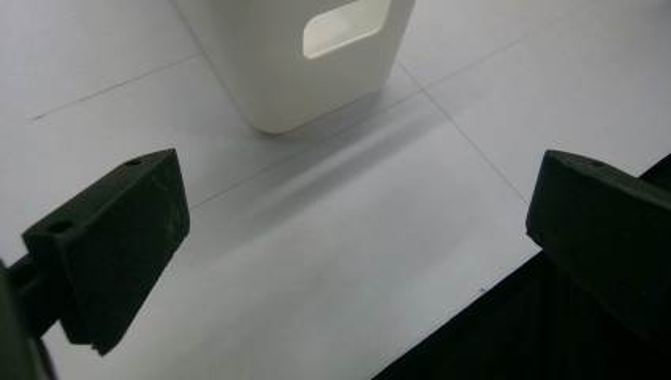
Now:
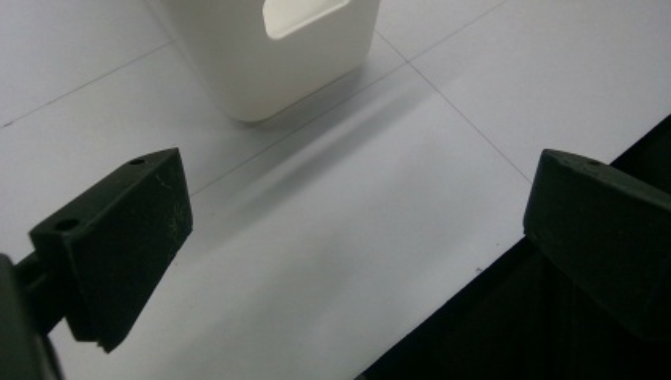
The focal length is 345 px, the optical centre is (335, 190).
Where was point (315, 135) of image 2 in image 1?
[332, 151]
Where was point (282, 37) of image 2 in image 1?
[315, 57]
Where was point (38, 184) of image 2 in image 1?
[63, 176]
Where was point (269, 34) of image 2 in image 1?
[305, 53]
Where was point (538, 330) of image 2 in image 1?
[537, 353]
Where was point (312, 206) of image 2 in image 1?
[326, 218]
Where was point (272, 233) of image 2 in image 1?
[286, 241]
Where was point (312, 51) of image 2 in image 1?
[339, 72]
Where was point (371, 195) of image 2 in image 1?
[382, 212]
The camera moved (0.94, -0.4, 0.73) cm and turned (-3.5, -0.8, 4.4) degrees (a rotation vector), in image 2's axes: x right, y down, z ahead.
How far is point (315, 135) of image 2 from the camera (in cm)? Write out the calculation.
In image 1: (332, 151)
Lens distortion: small
Without the rotation = (332, 151) rotated by (3.5, 0.8, -4.4) degrees = (333, 130)
Shift in x = 333 - 315 = 18 px
Pixels from centre = 333 - 335 = -2 px
Depth = (focal length * move right - pixels from centre * move ahead) / shift = (345 * 0.94 - (-2) * 0.73) / 18 = (324.3 - (-1.46)) / 18 = 325.76 / 18 = 18.1 cm
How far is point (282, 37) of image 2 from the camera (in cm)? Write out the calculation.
In image 1: (315, 57)
Lens distortion: small
Without the rotation = (315, 57) rotated by (3.5, 0.8, -4.4) degrees = (308, 34)
Shift in x = 308 - 282 = 26 px
Pixels from centre = 308 - 335 = -27 px
Depth = (focal length * move right - pixels from centre * move ahead) / shift = (345 * 0.94 - (-27) * 0.73) / 26 = (324.3 - (-19.71)) / 26 = 344.01 / 26 = 13.2 cm
